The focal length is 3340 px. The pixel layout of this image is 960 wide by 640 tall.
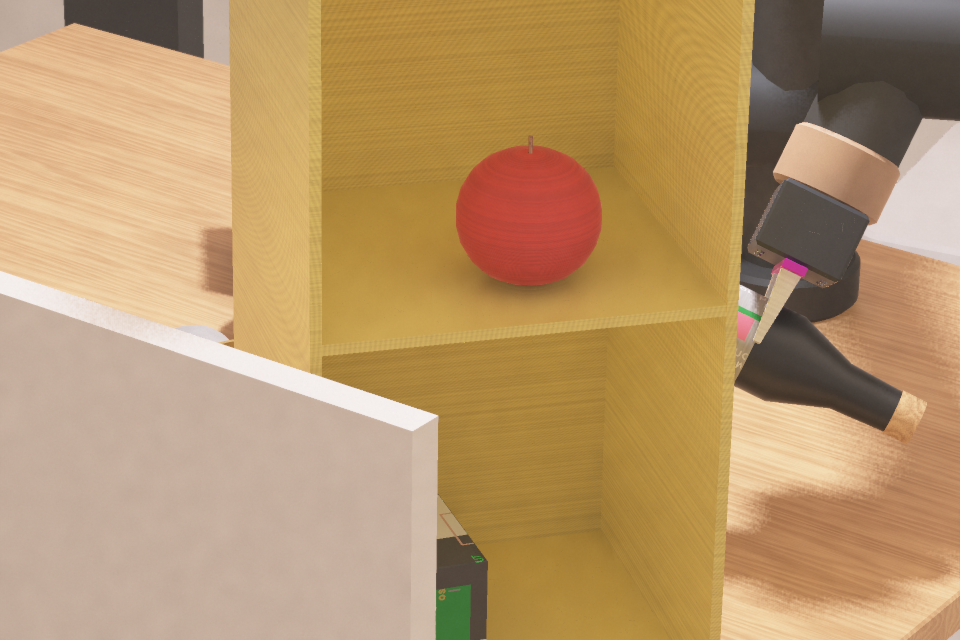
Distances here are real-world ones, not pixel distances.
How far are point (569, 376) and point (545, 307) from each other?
0.251 m

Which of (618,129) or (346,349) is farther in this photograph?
(618,129)

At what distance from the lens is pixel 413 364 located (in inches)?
82.14

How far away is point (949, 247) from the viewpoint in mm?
3823

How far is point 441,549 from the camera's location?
198.0 centimetres

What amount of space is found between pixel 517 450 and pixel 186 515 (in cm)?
53.7

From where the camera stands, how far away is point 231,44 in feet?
6.434

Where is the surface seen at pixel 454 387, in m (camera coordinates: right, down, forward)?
(-0.016, 0.042, 2.101)

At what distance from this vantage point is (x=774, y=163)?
2.461 meters

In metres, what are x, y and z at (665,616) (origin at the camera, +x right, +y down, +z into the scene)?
(0.114, 0.182, 2.050)

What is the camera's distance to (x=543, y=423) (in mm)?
2128

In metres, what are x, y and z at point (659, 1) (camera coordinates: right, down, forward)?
(0.104, -0.185, 1.946)

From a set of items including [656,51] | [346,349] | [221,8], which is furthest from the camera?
[221,8]

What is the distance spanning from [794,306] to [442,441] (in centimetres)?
45.4

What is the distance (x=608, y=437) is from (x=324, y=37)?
33.5 centimetres

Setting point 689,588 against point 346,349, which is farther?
point 689,588

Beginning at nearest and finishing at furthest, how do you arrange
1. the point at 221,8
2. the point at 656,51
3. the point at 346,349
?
1. the point at 346,349
2. the point at 656,51
3. the point at 221,8

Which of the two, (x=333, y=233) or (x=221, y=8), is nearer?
(x=333, y=233)

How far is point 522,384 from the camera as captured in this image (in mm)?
2113

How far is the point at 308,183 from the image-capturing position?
5.846ft

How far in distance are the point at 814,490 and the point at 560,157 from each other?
457 mm

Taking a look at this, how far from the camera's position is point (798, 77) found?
243.0 cm

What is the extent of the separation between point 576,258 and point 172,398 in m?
0.348
